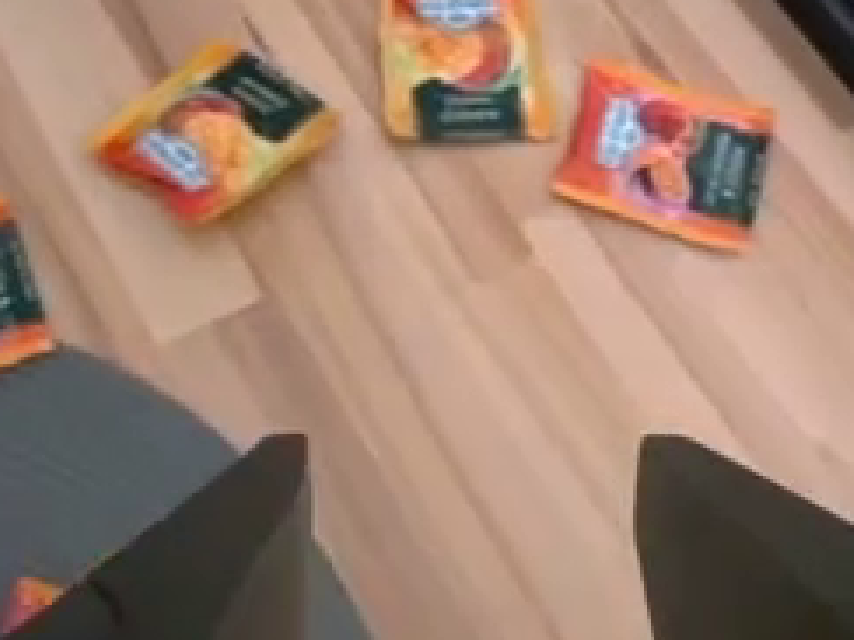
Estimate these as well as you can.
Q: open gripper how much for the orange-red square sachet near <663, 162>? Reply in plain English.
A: Approximately 74 mm.
